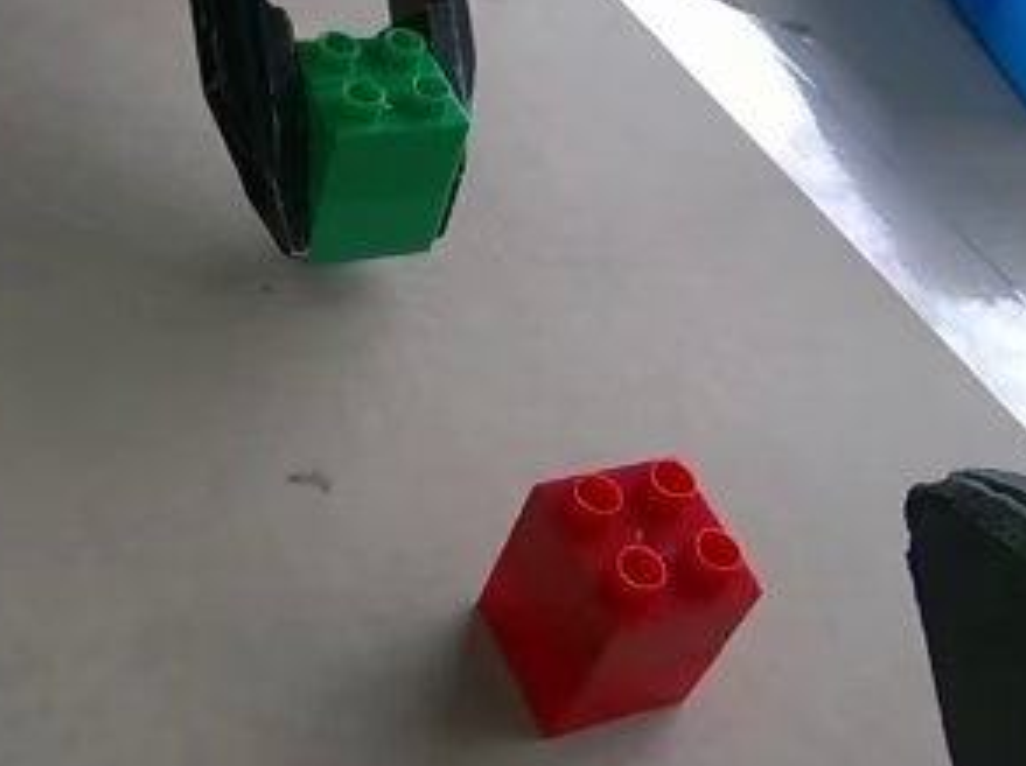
* **nearest pick (the studded green cube located at (x=390, y=127), the red cube located at (x=614, y=599)):** red cube
* **est. distance the studded green cube located at (x=390, y=127) to the red cube located at (x=614, y=599) (cm):** 10.5
* **the studded green cube located at (x=390, y=127) grip opening (cm):** 3.1
* **the red cube located at (x=614, y=599) width across (cm):** 4.4
* **longest side of the studded green cube located at (x=390, y=127) (cm):** 4.5
